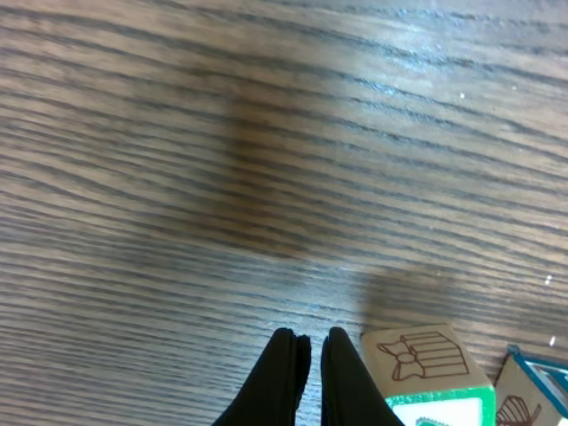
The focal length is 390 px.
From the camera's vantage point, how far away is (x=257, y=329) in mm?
126

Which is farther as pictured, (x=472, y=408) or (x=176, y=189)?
(x=176, y=189)

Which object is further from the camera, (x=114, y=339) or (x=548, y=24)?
(x=114, y=339)

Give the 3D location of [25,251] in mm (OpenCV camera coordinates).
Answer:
(-80, 12, 123)

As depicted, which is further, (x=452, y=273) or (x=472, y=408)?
(x=452, y=273)

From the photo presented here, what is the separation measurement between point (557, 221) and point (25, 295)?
16.9 centimetres

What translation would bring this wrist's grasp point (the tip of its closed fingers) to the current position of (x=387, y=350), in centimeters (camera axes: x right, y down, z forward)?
(2.7, 0.7, 1.7)

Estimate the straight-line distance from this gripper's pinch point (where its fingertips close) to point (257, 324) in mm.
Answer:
33

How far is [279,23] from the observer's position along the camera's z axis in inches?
4.07

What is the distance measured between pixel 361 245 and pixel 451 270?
30 millimetres

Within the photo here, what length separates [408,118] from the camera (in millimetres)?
108

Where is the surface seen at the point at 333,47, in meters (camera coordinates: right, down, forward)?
(0.014, -0.045, 0.104)

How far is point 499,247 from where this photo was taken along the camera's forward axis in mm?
116

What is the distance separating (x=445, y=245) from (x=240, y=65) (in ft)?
0.26

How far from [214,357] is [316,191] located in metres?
0.07

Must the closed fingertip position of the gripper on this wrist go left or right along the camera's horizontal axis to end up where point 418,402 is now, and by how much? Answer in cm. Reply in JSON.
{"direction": "right", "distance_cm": 3.0}

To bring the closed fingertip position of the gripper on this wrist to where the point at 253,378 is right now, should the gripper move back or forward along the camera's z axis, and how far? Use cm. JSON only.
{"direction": "back", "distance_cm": 2.8}

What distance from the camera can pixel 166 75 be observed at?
0.11 meters

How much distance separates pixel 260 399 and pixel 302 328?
66mm

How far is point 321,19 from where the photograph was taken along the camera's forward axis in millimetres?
103

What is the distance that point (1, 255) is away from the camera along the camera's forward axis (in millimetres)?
123

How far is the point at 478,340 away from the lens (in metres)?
0.12

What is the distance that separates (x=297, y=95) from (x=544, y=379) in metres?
0.12

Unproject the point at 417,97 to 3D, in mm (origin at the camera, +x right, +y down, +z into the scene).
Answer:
(38, -32, 106)

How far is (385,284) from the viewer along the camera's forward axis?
0.12 meters
